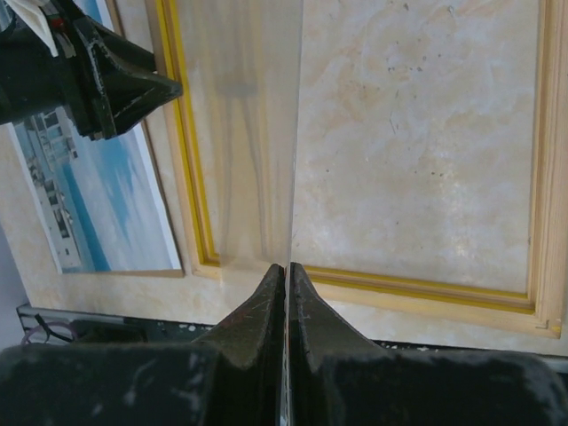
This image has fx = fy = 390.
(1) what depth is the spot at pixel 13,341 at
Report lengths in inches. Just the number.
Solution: 30.0
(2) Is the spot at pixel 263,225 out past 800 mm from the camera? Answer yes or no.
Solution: No.
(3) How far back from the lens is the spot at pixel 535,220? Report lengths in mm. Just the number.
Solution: 249
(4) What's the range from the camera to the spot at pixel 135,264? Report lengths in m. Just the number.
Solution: 0.506
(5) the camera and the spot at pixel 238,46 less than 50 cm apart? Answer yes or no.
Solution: Yes.
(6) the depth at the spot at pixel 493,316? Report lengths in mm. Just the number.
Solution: 278
